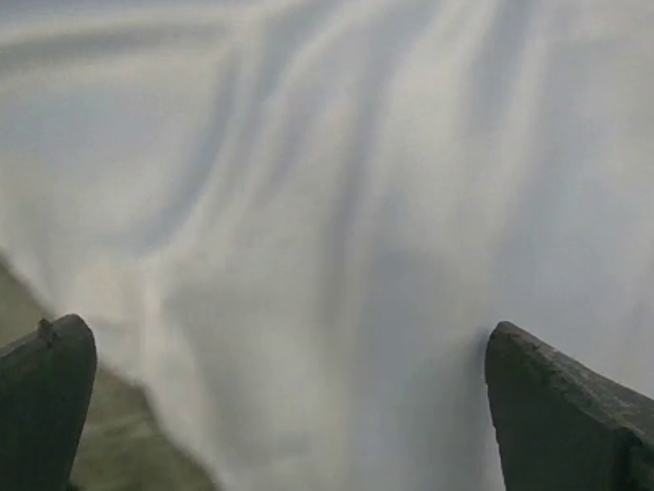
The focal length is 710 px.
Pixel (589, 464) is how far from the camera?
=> roughly 9.4 centimeters
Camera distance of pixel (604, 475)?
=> roughly 8.9 centimeters
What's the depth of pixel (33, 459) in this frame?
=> roughly 11.7 centimeters
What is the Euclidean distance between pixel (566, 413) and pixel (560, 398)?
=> roughly 0.4 centimeters
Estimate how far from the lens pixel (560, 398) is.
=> roughly 10.6 centimeters
